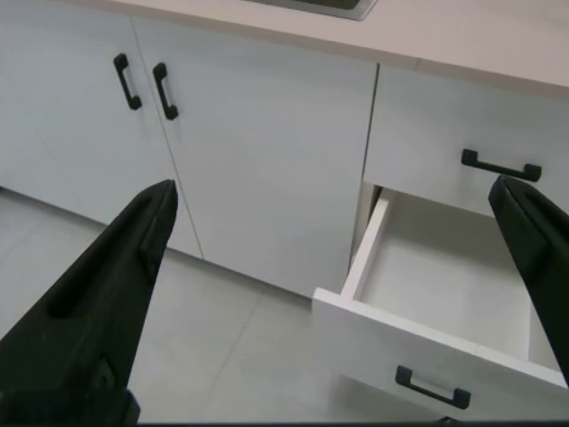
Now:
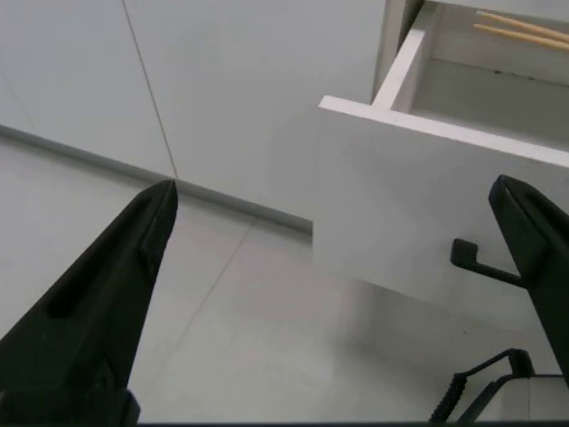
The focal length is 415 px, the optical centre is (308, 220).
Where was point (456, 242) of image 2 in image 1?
[399, 367]
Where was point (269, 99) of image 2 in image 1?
[279, 223]
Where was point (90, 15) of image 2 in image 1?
[144, 156]
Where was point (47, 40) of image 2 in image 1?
[106, 163]
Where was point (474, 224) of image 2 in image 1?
[409, 364]
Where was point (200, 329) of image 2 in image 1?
[223, 383]
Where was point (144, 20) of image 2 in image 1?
[185, 166]
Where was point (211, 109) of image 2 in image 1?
[233, 222]
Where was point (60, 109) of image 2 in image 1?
[109, 204]
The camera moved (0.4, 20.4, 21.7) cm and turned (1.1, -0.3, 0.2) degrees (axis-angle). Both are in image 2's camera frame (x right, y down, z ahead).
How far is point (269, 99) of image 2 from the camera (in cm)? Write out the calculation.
Match in image 1: (279, 223)
Lens distortion: small
Without the rotation = (279, 223) rotated by (-1.1, 0.3, -0.2) degrees = (281, 231)
Shift in y = 231 - 99 = 132 px
Pixels from centre = 231 - 220 = 11 px
Depth = (focal length · move down - pixels from centre · move ahead) / shift = (415 · 20.4 - 11 · 21.7) / 132 = (8466 - 238.7) / 132 = 8227.3 / 132 = 62.3 cm
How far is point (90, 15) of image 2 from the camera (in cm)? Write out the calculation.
Match in image 1: (144, 156)
Lens distortion: small
Without the rotation = (144, 156) rotated by (-1.1, 0.3, -0.2) degrees = (147, 165)
Shift in y = 165 - 15 = 150 px
Pixels from centre = 165 - 220 = -55 px
Depth = (focal length · move down - pixels from centre · move ahead) / shift = (415 · 20.4 - (-55) · 21.7) / 150 = (8466 - (-1193.5)) / 150 = 9659.5 / 150 = 64.4 cm
